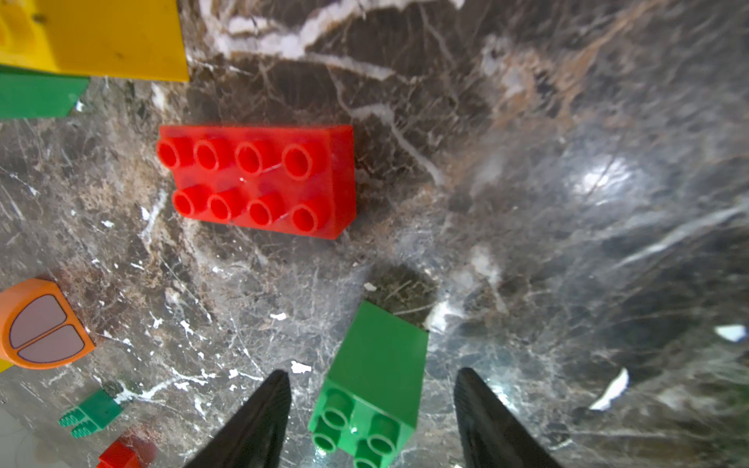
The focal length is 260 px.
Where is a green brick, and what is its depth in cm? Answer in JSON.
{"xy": [365, 415], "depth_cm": 8.4}
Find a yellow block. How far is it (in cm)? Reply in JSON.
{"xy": [102, 38], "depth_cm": 7.8}
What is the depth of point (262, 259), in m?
0.126
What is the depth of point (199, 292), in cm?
15.1
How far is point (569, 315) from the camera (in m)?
0.092
